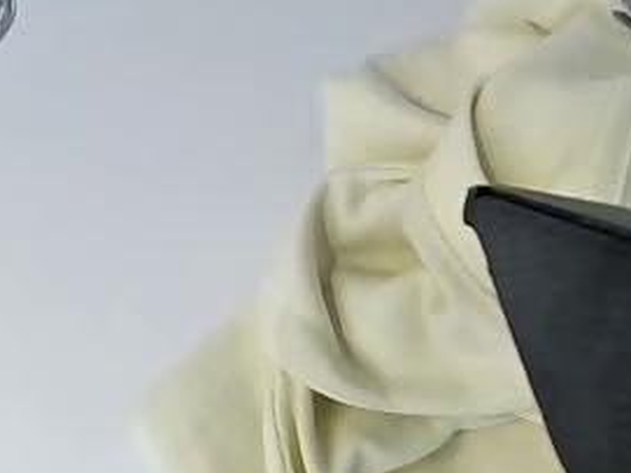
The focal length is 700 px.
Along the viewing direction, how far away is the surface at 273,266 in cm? 23.4 centimetres
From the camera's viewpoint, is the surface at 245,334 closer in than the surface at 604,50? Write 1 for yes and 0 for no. 0
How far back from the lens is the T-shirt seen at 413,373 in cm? 19.9 centimetres
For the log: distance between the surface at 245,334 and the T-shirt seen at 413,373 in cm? 5.6 centimetres
